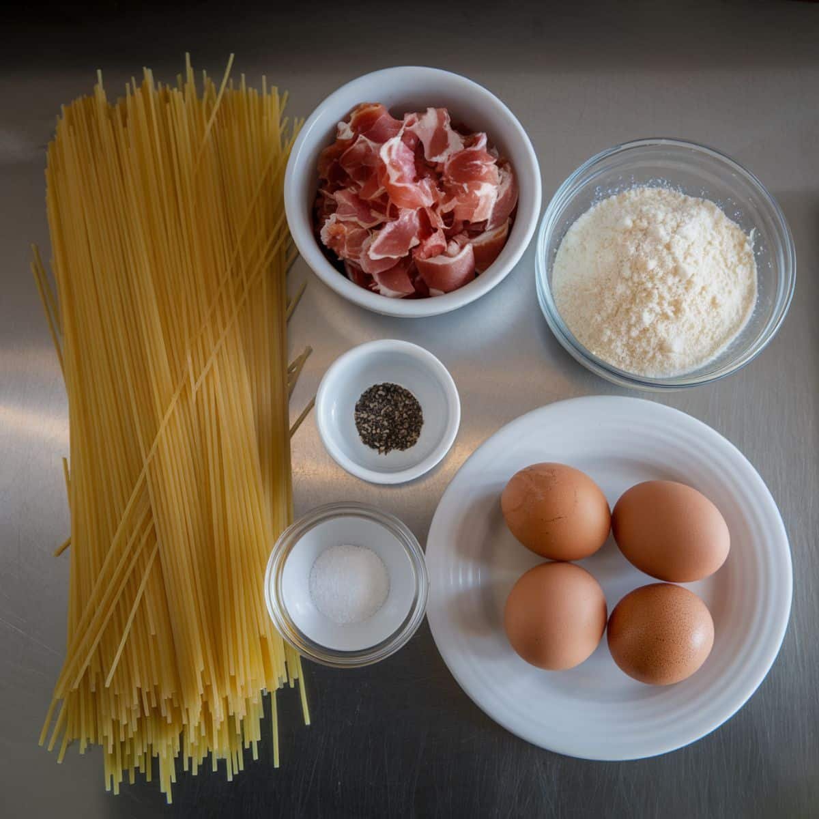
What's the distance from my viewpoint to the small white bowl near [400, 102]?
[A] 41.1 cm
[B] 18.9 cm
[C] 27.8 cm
[A]
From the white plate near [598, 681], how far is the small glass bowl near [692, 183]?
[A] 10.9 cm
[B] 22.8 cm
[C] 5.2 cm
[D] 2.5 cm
[B]
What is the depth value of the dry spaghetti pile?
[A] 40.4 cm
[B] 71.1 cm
[A]
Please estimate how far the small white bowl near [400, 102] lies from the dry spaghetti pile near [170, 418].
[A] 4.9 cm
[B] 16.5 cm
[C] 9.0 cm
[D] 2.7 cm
[B]
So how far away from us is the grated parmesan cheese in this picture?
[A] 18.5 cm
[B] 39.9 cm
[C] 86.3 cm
[B]
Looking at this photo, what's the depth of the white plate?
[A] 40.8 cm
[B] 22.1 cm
[A]
